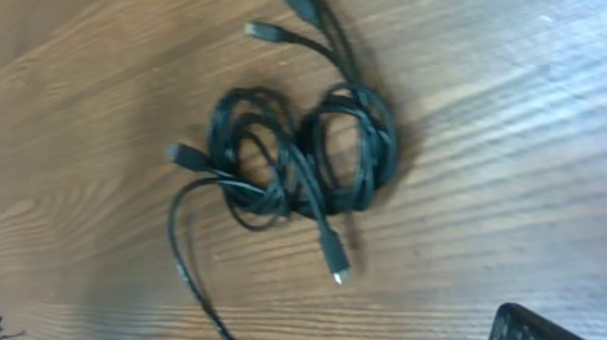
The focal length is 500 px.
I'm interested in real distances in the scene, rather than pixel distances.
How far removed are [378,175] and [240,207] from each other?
4.44 inches

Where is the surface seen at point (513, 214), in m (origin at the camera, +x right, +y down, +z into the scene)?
(0.107, 0.022, 0.274)

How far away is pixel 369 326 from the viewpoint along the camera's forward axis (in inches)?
12.90

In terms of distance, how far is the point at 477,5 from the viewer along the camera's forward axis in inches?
10.60

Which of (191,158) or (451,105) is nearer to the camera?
(451,105)

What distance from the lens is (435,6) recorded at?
28.0cm

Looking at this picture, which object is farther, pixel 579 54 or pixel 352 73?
pixel 352 73

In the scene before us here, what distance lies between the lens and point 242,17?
0.353 meters

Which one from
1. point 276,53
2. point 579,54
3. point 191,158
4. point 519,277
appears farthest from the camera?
point 191,158

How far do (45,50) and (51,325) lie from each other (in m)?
0.309

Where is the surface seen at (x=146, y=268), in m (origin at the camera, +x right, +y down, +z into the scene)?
(-0.142, 0.088, 0.444)

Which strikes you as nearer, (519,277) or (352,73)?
(519,277)

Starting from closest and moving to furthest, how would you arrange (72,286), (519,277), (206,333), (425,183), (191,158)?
(519,277) < (425,183) < (191,158) < (206,333) < (72,286)

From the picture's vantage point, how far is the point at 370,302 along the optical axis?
32.5 cm

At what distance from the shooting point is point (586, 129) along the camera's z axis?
0.823 feet

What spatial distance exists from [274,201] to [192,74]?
0.128 meters

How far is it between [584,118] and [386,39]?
4.31 inches

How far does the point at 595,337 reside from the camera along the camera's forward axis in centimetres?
26.1

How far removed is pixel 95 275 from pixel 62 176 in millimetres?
109

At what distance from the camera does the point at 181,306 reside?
0.423 m

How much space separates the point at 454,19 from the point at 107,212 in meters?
0.352

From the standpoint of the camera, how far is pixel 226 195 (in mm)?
371

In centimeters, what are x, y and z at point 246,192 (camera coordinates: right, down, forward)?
(-4.1, 1.6, 35.5)
